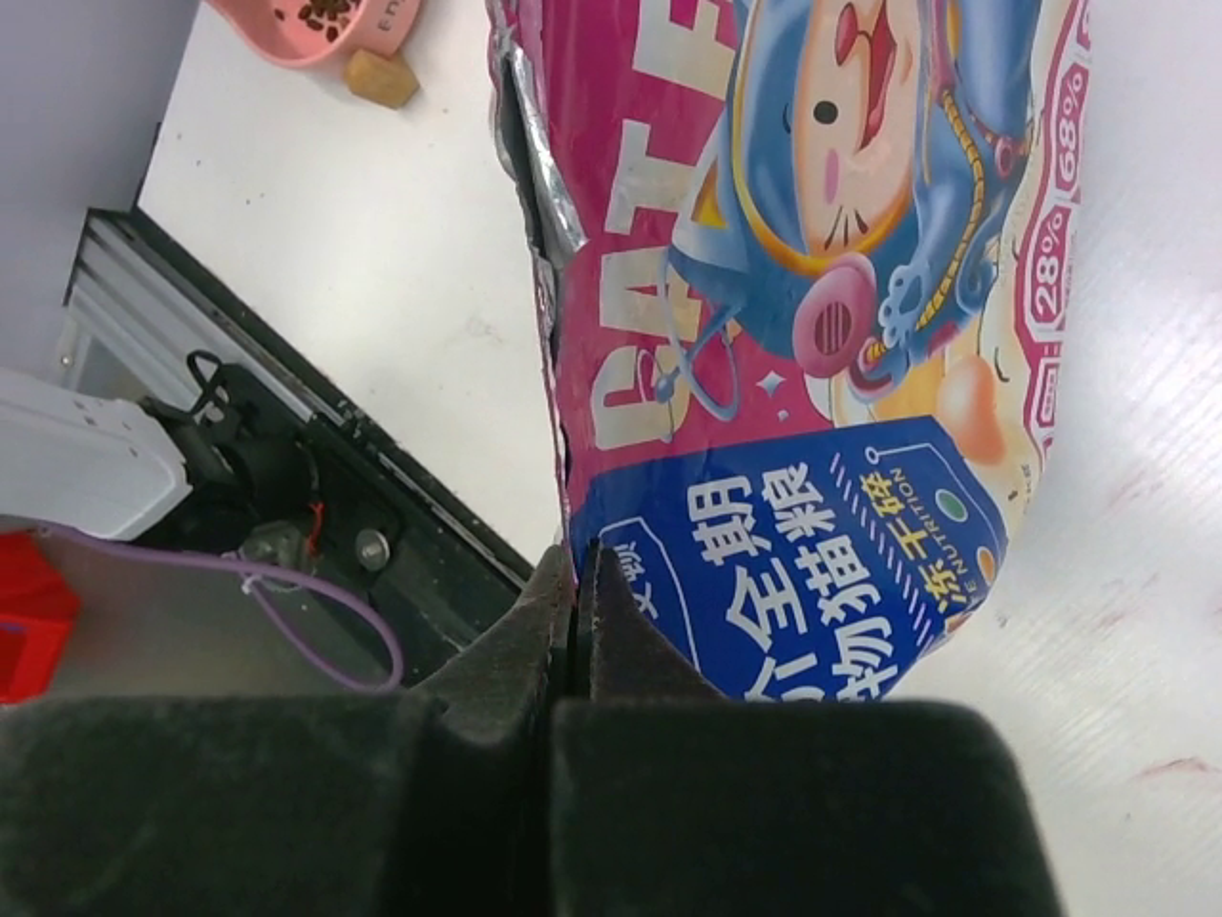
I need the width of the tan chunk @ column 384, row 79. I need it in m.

0.027

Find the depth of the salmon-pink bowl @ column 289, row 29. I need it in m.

0.470

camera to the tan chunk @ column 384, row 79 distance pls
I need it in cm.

44.1

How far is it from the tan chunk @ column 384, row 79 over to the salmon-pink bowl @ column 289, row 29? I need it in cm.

8.9

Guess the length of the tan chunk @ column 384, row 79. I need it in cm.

4.4

